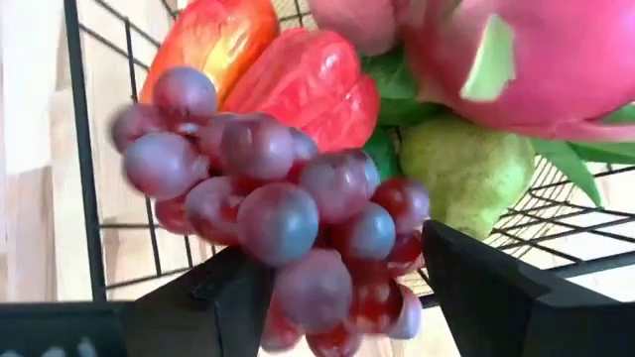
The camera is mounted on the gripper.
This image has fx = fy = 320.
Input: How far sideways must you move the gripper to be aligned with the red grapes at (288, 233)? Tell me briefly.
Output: 1.9 cm left, approximately.
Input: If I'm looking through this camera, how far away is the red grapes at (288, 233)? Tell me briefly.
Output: Somewhere near 7.4 cm.
